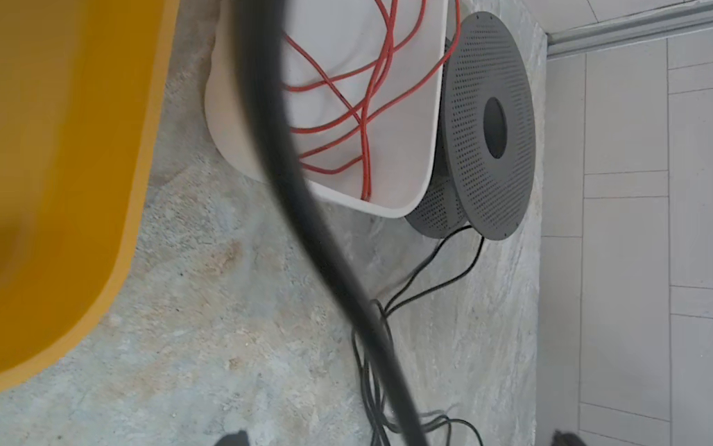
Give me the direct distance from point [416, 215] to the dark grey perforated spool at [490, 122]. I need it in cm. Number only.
10.9
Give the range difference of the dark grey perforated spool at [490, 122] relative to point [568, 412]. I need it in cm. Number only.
-28.6
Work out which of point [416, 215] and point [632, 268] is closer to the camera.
point [416, 215]
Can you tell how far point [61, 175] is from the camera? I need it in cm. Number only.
21.3
